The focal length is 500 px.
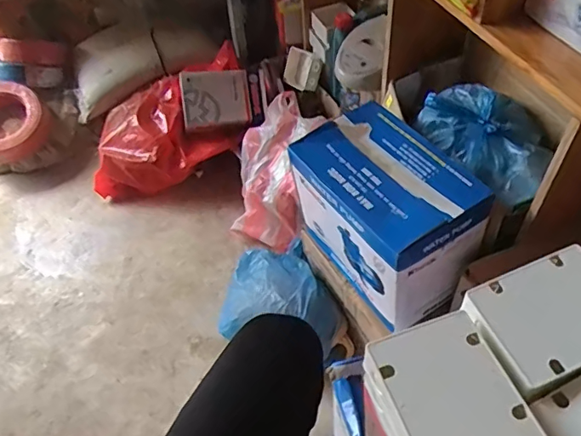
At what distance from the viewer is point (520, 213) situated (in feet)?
2.702

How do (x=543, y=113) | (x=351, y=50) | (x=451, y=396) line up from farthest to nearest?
(x=351, y=50) → (x=543, y=113) → (x=451, y=396)

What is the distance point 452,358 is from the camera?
1.453 ft

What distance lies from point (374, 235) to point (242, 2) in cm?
109.7

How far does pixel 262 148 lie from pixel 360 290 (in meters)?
0.469

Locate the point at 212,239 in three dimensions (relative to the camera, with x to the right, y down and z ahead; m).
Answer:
(-0.215, 0.060, 1.380)

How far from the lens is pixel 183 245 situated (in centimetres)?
139.6

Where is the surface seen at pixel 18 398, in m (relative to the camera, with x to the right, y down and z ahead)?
(-0.663, 0.441, 1.237)

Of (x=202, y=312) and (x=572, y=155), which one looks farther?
(x=202, y=312)

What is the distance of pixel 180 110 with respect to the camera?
1457mm

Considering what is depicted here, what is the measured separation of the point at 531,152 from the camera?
0.875 m

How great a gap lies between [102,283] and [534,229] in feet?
3.717

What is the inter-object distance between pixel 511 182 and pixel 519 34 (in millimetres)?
257

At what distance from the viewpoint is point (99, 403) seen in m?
1.131

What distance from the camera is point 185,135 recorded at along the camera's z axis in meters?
1.418

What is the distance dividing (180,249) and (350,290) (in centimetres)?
57.5

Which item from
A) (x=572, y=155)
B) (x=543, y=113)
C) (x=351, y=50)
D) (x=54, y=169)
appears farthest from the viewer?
(x=54, y=169)

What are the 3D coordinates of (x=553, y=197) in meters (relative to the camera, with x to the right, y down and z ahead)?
(0.405, -0.031, 0.751)

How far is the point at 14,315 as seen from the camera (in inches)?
53.90

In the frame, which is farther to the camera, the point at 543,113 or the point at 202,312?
the point at 202,312

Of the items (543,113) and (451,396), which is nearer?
(451,396)

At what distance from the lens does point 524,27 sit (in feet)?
2.442

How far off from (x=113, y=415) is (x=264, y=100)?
3.002 ft
